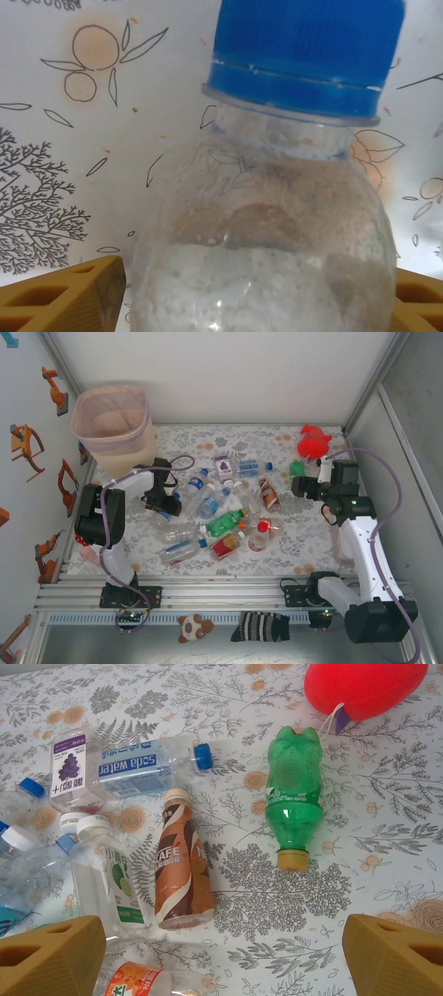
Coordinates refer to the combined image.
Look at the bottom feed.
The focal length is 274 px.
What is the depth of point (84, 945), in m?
0.082
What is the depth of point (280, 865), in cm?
27.8
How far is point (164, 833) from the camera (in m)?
0.308
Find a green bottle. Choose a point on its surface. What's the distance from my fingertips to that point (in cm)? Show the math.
Where the fingertips would meet: at (223, 928), depth ~ 9.4 cm
Green bottle: at (293, 796), depth ~ 27.1 cm
Ahead = object depth - fingertip depth = 27.1 - 9.4 = 17.7 cm
Right of the fingertips ~ 7.1 cm
Down from the fingertips ~ -6.7 cm
Total distance = sqrt(ahead**2 + right**2 + down**2) = sqrt(17.7**2 + 7.1**2 + (-6.7)**2) = 20.2 cm
